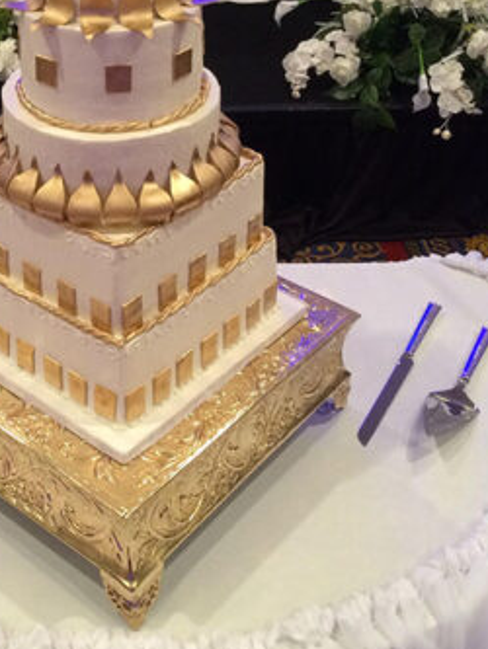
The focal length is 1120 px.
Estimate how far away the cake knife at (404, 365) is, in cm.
165.6
